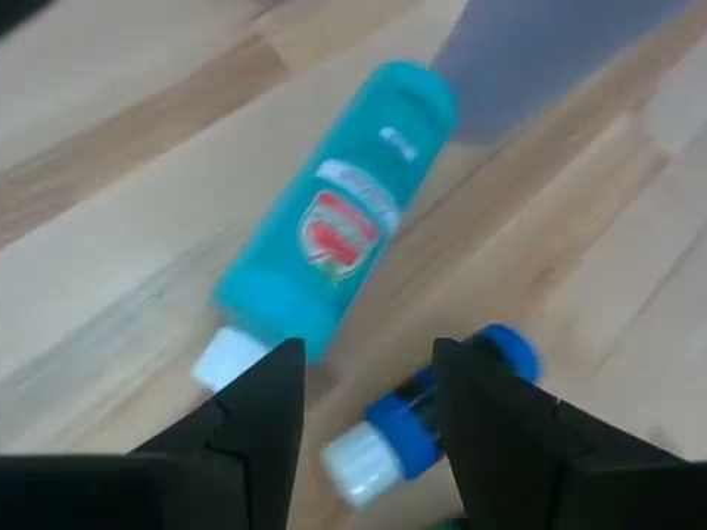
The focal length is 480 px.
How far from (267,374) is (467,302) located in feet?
0.581

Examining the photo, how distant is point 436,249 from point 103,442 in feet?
0.566

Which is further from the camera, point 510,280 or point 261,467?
point 510,280

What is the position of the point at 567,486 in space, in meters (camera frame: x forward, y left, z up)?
(0.059, -0.026, -0.027)

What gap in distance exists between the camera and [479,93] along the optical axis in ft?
0.767

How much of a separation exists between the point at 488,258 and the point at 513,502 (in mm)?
193

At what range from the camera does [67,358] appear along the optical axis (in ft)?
0.599

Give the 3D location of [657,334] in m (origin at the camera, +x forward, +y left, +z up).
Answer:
(0.275, -0.172, -0.040)

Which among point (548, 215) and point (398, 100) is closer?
point (398, 100)

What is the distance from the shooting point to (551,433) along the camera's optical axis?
2.57 inches

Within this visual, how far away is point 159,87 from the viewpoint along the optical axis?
0.225 metres

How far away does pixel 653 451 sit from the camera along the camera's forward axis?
6.3 cm

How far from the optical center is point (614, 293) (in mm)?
274

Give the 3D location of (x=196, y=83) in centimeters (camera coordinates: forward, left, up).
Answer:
(23.2, 7.7, 8.9)

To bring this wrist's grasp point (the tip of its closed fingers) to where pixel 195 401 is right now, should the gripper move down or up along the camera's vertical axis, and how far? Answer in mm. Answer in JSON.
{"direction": "down", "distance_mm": 36}

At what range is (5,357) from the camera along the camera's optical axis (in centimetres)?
17.6

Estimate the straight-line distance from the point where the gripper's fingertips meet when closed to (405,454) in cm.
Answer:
9.1

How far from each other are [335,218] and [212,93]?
0.347 feet

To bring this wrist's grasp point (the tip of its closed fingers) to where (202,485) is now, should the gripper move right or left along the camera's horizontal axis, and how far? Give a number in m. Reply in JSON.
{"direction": "left", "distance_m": 0.019}

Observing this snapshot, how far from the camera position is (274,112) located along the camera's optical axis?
0.240 metres

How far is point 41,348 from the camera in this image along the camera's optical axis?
0.593 ft

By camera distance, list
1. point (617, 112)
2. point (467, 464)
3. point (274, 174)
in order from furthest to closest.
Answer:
point (617, 112), point (274, 174), point (467, 464)

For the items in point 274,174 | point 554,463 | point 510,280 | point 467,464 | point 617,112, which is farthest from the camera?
point 617,112

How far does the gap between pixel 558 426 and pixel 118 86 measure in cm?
23.2

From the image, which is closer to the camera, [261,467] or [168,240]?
[261,467]

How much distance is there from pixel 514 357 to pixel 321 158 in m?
0.117

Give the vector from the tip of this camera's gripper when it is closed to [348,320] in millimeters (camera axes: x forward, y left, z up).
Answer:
(113, 8, -6)
